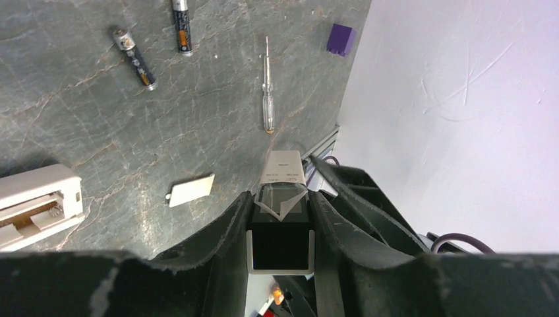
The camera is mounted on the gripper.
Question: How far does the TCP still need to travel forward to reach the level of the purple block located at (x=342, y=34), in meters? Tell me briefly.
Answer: 0.361 m from the fingertips.

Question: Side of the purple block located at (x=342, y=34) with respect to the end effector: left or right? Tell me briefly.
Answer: Right, no doubt.

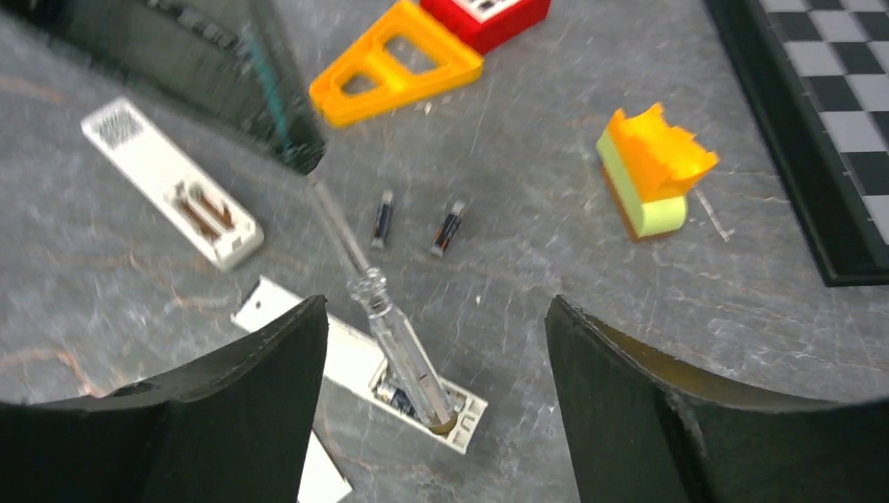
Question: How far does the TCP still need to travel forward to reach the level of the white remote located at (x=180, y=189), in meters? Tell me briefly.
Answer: 0.136 m from the fingertips.

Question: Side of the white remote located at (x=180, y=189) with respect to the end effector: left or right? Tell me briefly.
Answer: Left, no doubt.

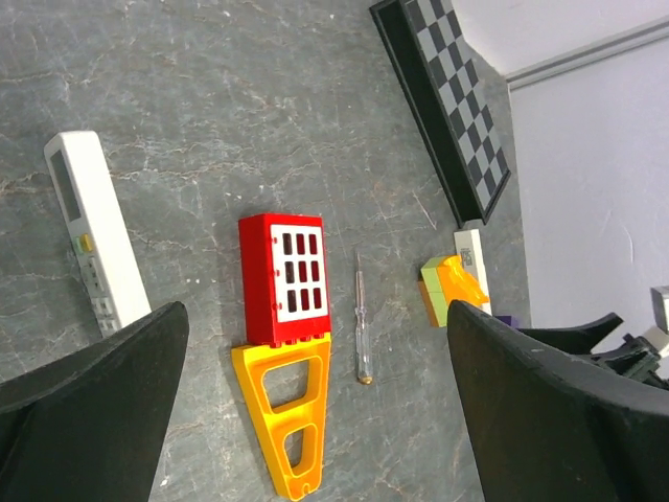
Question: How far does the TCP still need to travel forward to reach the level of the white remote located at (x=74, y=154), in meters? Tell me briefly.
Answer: 0.111 m from the fingertips.

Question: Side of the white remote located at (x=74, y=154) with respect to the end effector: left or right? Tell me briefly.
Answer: Left, no doubt.

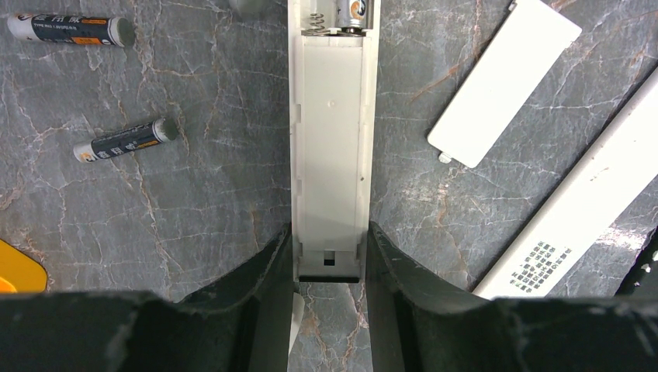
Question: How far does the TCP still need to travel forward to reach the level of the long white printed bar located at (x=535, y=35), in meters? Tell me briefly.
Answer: 0.037 m from the fingertips.

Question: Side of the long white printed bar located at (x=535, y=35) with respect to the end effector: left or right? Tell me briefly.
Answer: Right, no doubt.

